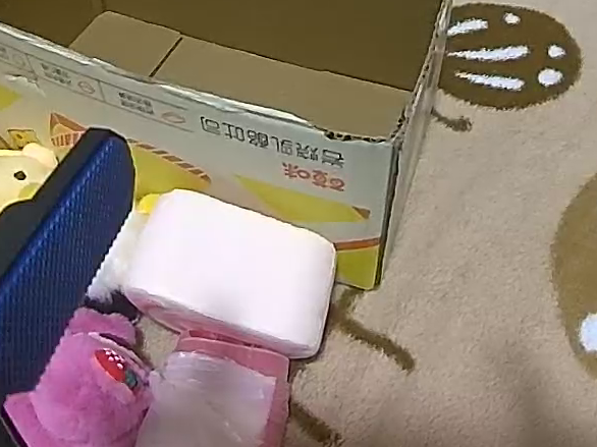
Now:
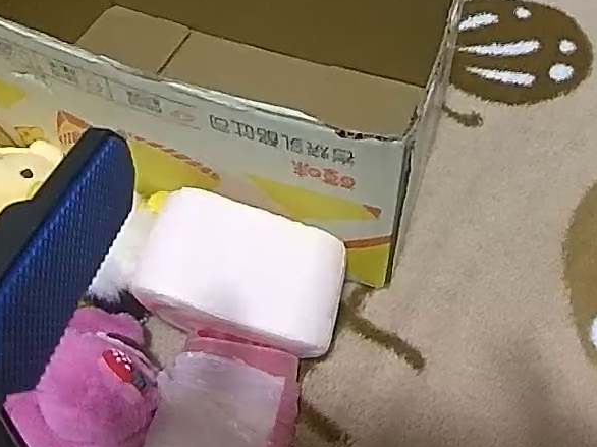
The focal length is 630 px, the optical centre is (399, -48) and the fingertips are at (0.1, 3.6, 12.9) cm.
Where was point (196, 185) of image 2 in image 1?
[187, 187]
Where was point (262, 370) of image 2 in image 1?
[253, 370]
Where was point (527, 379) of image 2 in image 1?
[520, 379]
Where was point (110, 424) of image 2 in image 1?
[102, 423]
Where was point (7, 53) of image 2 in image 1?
[1, 55]
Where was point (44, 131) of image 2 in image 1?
[36, 134]
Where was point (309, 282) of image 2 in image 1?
[299, 283]
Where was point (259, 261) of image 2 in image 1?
[250, 262]
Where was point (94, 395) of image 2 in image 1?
[86, 394]
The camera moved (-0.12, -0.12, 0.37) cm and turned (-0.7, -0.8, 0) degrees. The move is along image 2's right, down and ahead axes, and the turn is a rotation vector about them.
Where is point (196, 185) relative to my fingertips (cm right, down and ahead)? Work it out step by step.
Match in image 1: (187, 187)
Lens distortion: too large to triangulate
Depth by eye ≈ 25.1 cm
Right of the camera ≈ -8.9 cm
Down from the camera ≈ 10.2 cm
Offset = (right, down, depth) - fingertips = (-8.9, 10.2, 25.1) - (0.1, 3.6, 12.9) = (-9.0, 6.6, 12.2) cm
Between the fingers? no
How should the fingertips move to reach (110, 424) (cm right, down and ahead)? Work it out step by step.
Match in image 1: (102, 423)
Lens distortion: significant, but it mostly cancels in the depth
Corrected for the turn = (102, 423) rotated by (0.7, 0.8, 0) degrees = (115, 408)
Parallax in y = 408 - 424 = -16 px
Pixels from centre = 408 - (-48) = 456 px
Depth = (focal length · move down - pixels from centre · move ahead) / parallax = (630 · (-0.12) - 456 · 0.37) / (-16) = (-75.6 - 168.72) / (-16) = -244.32 / (-16) = 15.3 cm
Right of the camera ≈ -9.9 cm
Down from the camera ≈ 16.1 cm
Offset = (right, down, depth) - fingertips = (-9.9, 16.1, 15.3) - (0.1, 3.6, 12.9) = (-10.0, 12.5, 2.4) cm
Between the fingers? no
